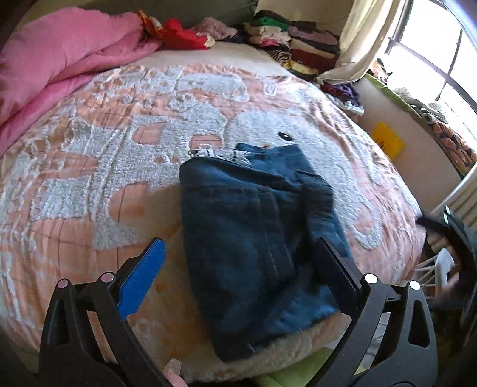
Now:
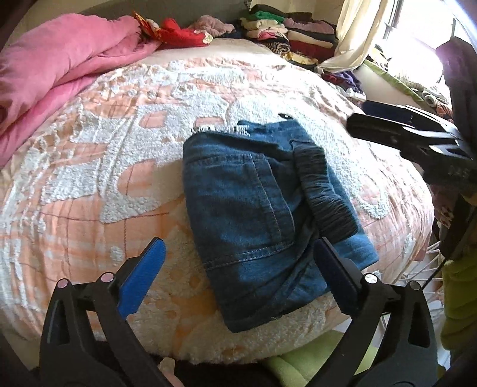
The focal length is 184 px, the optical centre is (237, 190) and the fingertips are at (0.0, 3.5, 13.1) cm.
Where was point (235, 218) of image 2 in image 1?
[234, 259]
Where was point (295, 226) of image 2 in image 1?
[294, 267]
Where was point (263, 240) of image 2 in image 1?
[260, 281]
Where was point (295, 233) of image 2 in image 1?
[293, 273]
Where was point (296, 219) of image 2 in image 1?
[295, 260]
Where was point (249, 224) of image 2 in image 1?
[247, 264]
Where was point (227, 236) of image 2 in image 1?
[223, 274]
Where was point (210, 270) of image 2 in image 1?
[203, 303]
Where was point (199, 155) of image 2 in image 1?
[198, 184]
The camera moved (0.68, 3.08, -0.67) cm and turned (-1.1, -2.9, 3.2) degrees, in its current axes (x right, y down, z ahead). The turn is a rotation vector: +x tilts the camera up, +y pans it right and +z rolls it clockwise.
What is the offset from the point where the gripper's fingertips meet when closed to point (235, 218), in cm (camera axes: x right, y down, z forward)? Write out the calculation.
Match in image 1: (234, 259)
Lens distortion: too large to triangulate
Depth by eye ≈ 14.1 cm
Right of the camera = (x - centre x) × depth / focal length = (235 - 237) × 14.1 / 184 = -0.2 cm
Down from the camera = (y - centre y) × depth / focal length = (218 - 190) × 14.1 / 184 = 2.1 cm
From the fingertips = (right, down, depth) - fingertips = (-0.2, 2.1, 14.1) - (0.0, 3.5, 13.1) = (-0.2, -1.4, 1.0) cm
Would closing now pinch that exact spot? maybe
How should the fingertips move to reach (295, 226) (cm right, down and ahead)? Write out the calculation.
Match in image 1: (294, 267)
Lens distortion: too large to triangulate
Depth by eye ≈ 14.1 cm
Right of the camera ≈ 4.6 cm
Down from the camera ≈ 2.9 cm
From the fingertips = (right, down, depth) - fingertips = (4.6, 2.9, 14.1) - (0.0, 3.5, 13.1) = (4.6, -0.6, 1.0) cm
Would closing now pinch that exact spot? maybe
